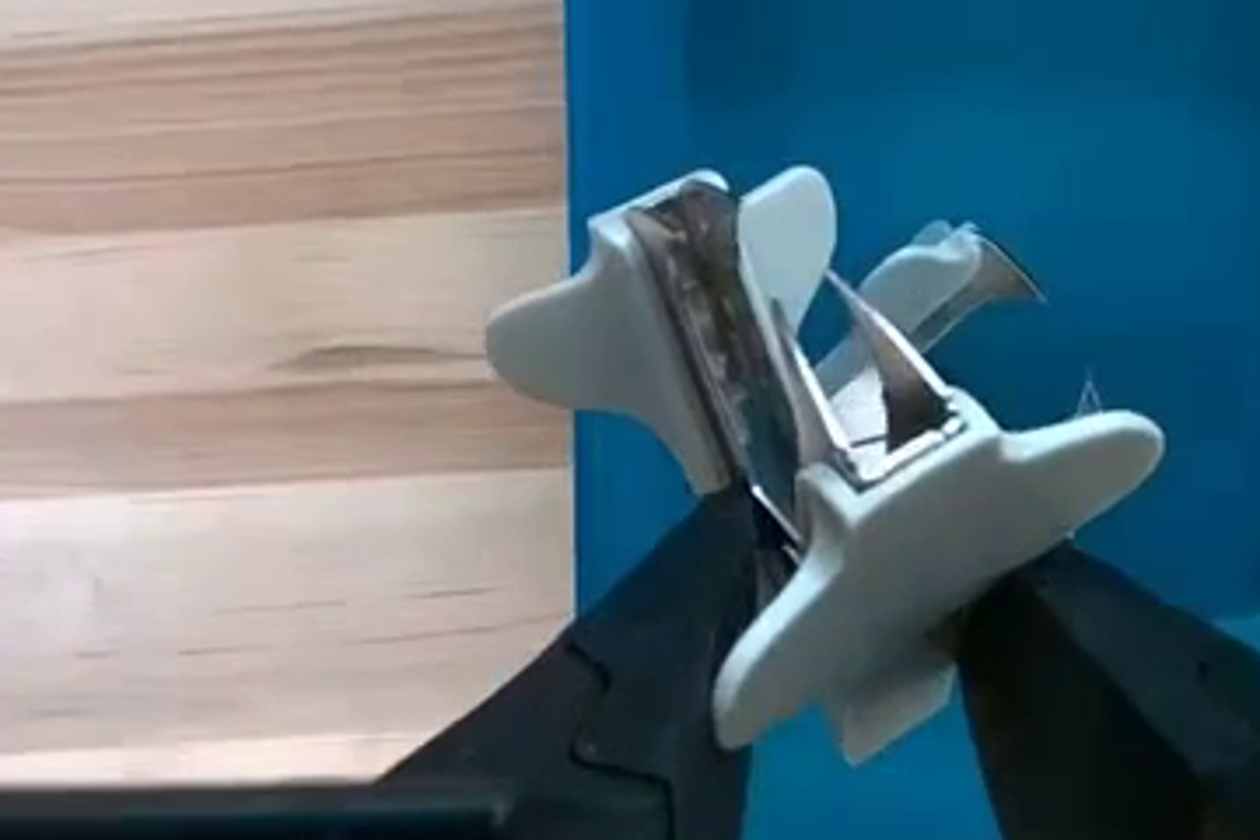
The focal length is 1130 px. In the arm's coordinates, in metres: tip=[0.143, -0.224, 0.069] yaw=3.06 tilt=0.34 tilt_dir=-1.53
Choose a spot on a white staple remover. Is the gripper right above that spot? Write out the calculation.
White staple remover: at (810, 411)
Where the gripper would land: (864, 536)
Offset right in the picture ≈ -0.005 m
Offset up in the picture ≈ 0.013 m
Picture right, in the arm's axes = (cos(yaw), sin(yaw)) = (cos(3.06), sin(3.06)) = (-0.997, 0.082)
Picture up, in the arm's axes = (-sin(yaw), cos(yaw)) = (-0.082, -0.997)
Move = offset right × picture right + offset up × picture up = -0.005 × (-0.997, 0.082) + 0.013 × (-0.082, -0.997) = (0.004, -0.013) m
New position = tip + move = (0.143, -0.224) + (0.004, -0.013) = (0.147, -0.237) m
Distance to move = √(0.004² + (-0.013)²) = 0.014 m
Lined up (within 0.02 m)? 0.014 < 0.02, so yes
